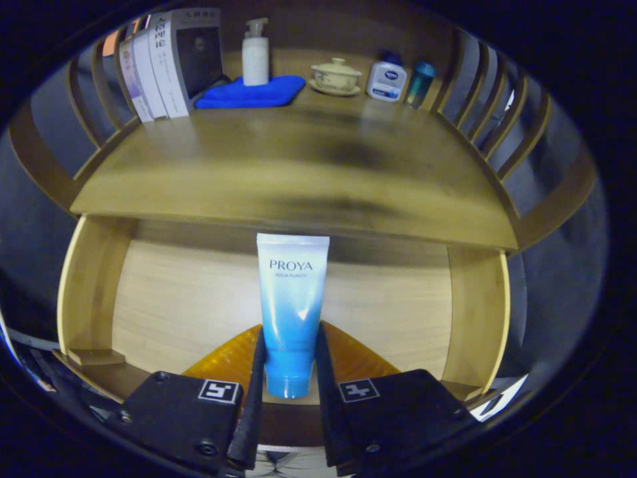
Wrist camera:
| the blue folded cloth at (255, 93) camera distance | 213 millimetres. |
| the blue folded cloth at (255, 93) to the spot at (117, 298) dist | 384 millimetres. |
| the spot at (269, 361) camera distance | 109 millimetres. |
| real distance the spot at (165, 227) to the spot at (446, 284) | 422 millimetres. |
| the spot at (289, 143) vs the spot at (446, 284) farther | The spot at (446, 284). |
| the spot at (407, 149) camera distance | 215 millimetres. |
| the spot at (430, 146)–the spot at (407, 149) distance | 54 millimetres. |
